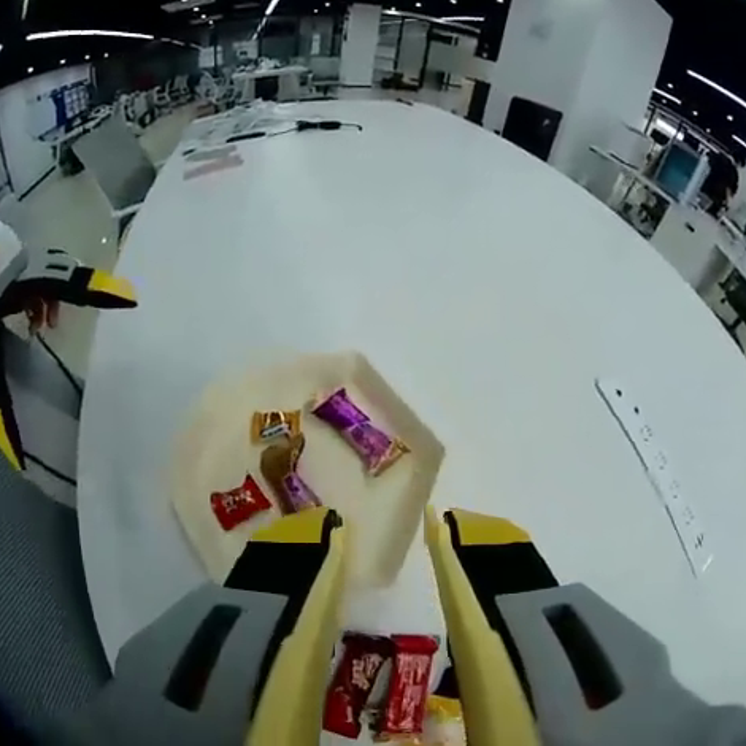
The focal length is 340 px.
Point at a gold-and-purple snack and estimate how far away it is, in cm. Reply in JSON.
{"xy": [378, 451], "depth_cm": 25.5}
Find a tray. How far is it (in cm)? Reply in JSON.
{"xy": [213, 456], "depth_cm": 24.5}
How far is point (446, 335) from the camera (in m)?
0.365
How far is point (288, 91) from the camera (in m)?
3.751
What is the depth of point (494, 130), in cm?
245.8
